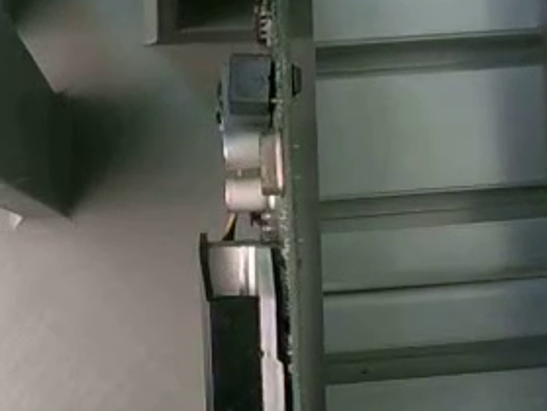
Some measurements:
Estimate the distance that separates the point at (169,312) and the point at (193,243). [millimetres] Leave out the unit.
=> 18
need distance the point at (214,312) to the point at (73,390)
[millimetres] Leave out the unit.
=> 84
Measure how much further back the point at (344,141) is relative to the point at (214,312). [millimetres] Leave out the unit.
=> 85
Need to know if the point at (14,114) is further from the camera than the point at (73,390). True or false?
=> False
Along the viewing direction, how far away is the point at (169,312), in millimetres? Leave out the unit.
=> 192
